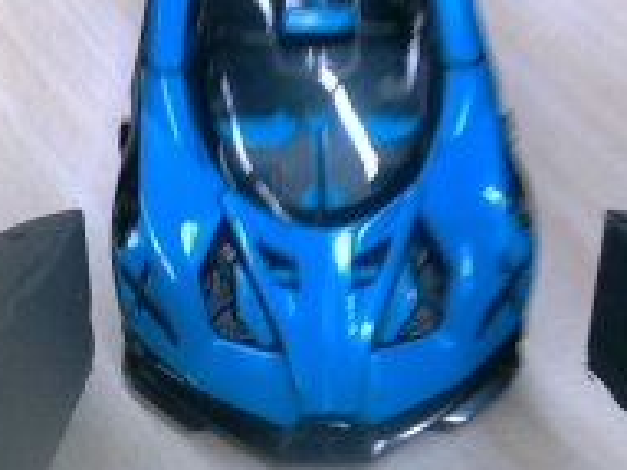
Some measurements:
The blue toy car at column 323, row 146 is at a depth of 11.8 centimeters.
From the lens, the spot at column 507, row 241 is about 11.1 centimeters away.
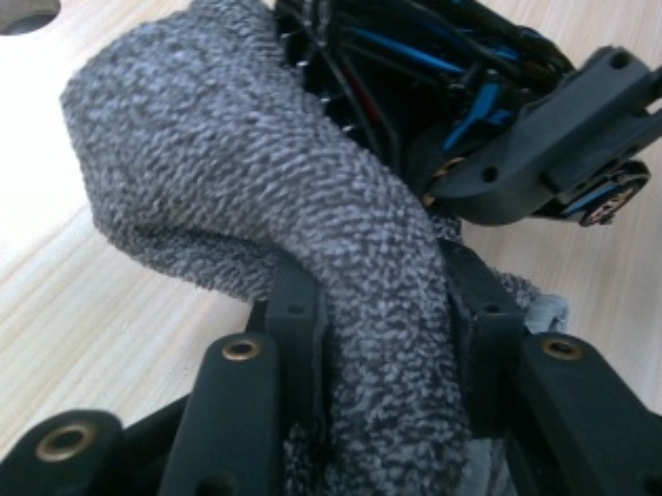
The grey knitted cloth at column 255, row 173 is at a depth of 8.2 centimeters.
From the lens, the spot at column 177, row 358 is about 18.5 centimeters away.
